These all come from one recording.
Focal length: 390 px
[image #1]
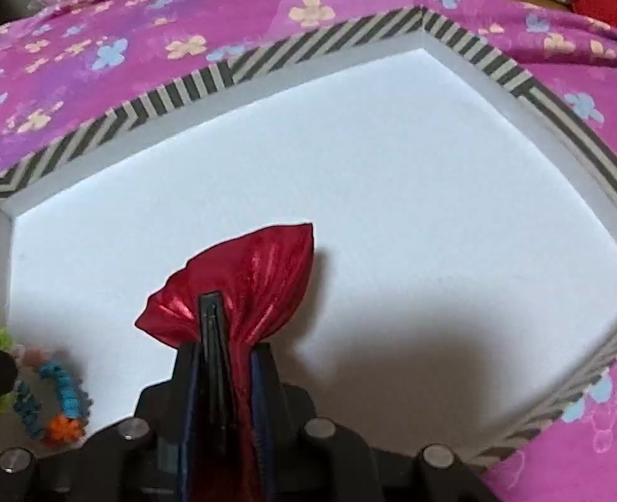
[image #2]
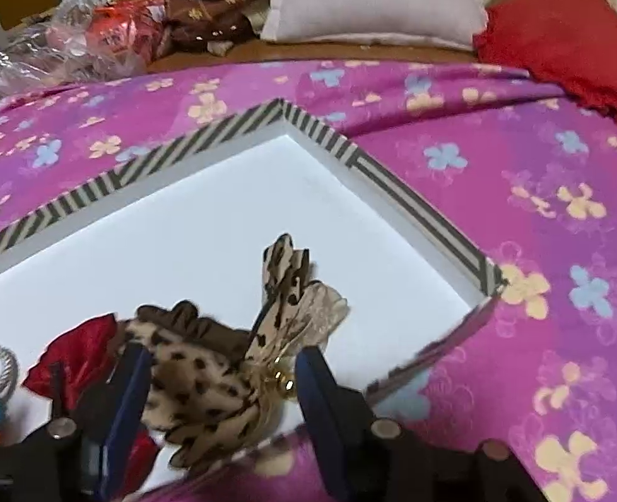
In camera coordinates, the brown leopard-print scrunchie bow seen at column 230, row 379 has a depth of 14.0 cm.
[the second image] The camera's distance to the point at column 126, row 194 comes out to 27.3 cm.
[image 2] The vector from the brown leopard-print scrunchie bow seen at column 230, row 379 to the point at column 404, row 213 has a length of 13.9 cm.
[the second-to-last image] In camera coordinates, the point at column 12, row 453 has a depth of 5.3 cm.
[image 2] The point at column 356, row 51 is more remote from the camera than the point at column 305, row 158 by 27.6 cm.
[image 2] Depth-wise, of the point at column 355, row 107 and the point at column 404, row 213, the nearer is the point at column 404, row 213.
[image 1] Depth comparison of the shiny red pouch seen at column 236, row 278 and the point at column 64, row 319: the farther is the point at column 64, row 319.
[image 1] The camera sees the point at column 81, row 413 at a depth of 13.2 cm.
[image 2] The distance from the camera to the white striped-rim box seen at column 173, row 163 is 28.1 cm.
